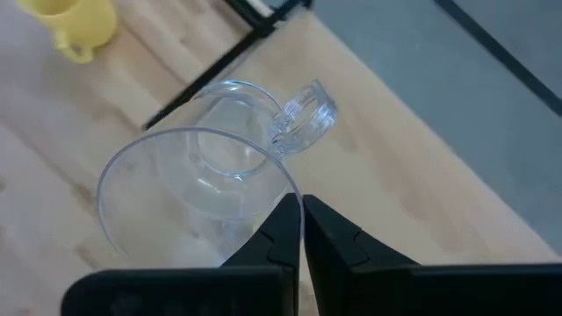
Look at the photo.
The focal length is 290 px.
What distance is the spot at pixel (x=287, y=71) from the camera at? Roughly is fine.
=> 290 millimetres
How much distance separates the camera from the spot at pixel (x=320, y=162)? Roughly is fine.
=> 280 millimetres
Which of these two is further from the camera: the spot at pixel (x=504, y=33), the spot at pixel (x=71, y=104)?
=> the spot at pixel (x=504, y=33)
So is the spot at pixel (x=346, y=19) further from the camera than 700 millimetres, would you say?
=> yes
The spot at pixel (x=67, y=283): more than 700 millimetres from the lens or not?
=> no
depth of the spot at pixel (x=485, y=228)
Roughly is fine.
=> 288 millimetres
